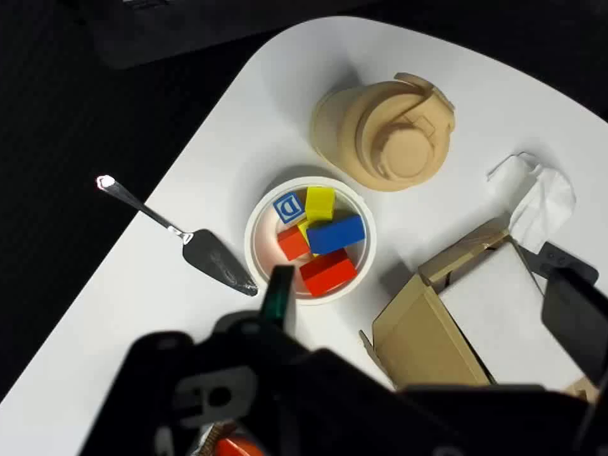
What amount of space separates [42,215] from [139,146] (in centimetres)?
32.1

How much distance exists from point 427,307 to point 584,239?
0.896 feet

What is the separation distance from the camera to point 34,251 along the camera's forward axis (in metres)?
1.32

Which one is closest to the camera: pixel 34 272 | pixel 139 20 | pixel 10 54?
pixel 139 20

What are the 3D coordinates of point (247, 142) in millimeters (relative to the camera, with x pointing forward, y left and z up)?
(563, 67, 103)

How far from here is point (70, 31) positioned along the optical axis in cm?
119.8

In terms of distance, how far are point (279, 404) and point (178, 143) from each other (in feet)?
4.16

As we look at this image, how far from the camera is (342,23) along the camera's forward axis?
1.787 ft

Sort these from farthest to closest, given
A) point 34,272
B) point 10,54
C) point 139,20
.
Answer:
point 34,272 > point 10,54 > point 139,20

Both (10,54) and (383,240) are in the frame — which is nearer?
(383,240)

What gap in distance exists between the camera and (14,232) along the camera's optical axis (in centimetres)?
130.1

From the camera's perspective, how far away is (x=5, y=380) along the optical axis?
1.41 m

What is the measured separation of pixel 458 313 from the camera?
0.59 meters

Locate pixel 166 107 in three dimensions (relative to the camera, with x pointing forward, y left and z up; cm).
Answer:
(126.4, 36.4, 32.2)

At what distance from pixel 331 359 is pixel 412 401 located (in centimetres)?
1.9

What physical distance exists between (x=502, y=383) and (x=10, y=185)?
1272 mm

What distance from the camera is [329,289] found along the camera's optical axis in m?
0.55

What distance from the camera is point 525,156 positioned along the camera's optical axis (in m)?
0.60

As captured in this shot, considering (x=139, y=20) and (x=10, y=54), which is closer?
(x=139, y=20)

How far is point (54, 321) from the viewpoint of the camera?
137.9 cm

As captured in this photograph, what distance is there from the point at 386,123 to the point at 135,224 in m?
0.36

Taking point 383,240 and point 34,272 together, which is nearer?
point 383,240

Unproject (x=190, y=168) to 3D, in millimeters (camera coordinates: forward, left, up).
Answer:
(563, 135, 71)
